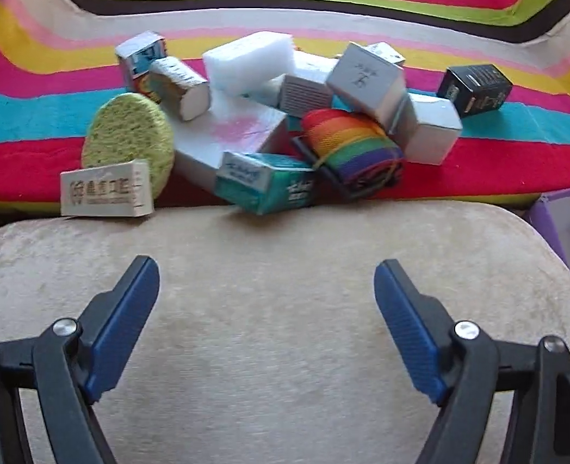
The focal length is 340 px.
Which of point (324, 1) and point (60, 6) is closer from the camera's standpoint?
point (60, 6)

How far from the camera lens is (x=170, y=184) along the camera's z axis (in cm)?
21.8

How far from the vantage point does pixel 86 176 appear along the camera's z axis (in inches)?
7.03

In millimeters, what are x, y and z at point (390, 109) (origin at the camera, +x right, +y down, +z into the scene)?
(74, -82, 212)

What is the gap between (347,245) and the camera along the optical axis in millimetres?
160

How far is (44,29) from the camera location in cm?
26.9

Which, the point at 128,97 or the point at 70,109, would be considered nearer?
the point at 128,97

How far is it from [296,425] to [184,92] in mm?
186

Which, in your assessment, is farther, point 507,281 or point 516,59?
point 516,59

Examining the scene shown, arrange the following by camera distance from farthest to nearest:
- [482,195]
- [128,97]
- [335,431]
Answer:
[482,195], [128,97], [335,431]

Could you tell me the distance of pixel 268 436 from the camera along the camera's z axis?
9.5 centimetres

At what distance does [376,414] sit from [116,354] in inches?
3.30

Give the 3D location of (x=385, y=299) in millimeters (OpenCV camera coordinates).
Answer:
(33, 23, 107)

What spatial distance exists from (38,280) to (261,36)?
22.1 cm

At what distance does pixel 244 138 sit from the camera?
0.203 metres

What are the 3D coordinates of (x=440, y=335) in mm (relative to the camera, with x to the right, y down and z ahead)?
(39, 28, 76)

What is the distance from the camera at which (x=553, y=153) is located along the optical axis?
28.1cm

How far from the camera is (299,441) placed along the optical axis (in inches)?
3.72

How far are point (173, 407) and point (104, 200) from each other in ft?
0.417

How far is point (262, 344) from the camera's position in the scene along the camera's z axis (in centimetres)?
11.9

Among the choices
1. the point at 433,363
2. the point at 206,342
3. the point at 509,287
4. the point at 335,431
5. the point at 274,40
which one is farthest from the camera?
the point at 274,40

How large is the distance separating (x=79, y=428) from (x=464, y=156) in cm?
30.8

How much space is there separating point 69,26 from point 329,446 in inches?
18.72
